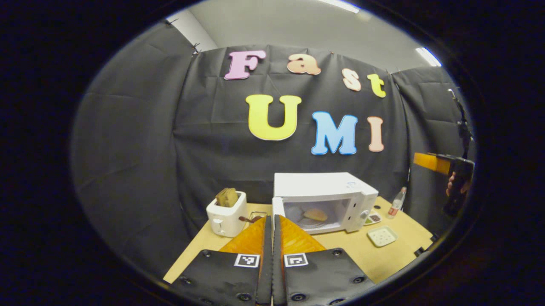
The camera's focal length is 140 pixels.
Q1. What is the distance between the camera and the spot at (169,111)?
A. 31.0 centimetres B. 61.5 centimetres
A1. B. 61.5 centimetres

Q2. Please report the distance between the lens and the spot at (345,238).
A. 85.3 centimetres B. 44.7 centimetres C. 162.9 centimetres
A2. B. 44.7 centimetres

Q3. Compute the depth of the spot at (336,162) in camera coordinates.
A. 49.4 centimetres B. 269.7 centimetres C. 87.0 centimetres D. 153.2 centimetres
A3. C. 87.0 centimetres

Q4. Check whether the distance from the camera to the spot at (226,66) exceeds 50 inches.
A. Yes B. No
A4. B. No

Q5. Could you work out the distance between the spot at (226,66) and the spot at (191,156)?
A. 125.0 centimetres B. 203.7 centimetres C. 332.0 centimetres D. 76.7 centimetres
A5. D. 76.7 centimetres

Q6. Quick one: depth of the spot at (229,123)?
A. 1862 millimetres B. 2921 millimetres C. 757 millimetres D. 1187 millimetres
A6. C. 757 millimetres

